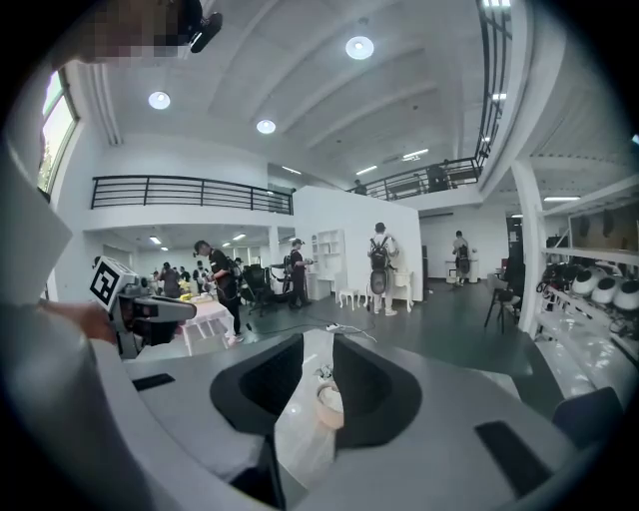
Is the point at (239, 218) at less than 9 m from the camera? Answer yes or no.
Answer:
yes
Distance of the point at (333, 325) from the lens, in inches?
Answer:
95.7 in
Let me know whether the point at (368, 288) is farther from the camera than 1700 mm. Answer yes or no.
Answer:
yes
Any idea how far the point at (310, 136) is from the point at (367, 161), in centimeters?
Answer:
318.1 cm
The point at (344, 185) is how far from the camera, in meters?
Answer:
7.567 m
